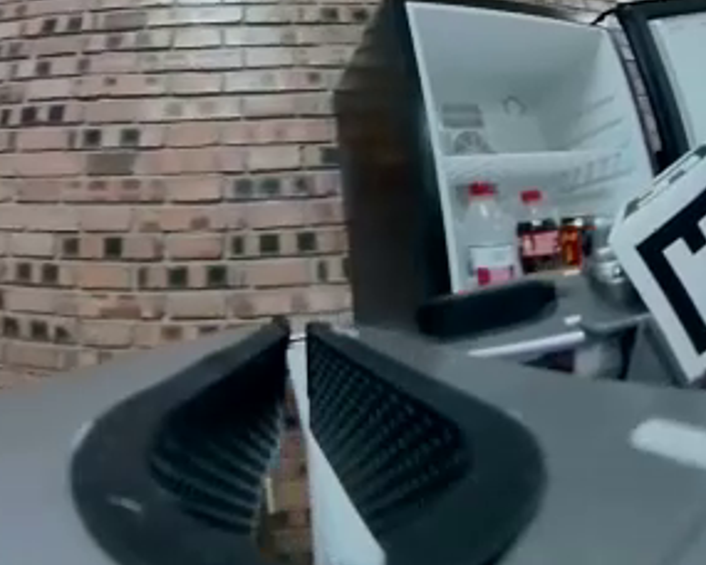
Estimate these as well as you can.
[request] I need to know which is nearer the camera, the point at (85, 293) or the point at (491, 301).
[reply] point at (491, 301)
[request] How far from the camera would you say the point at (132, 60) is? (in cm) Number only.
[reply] 63
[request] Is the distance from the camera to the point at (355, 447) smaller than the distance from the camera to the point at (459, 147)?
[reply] Yes
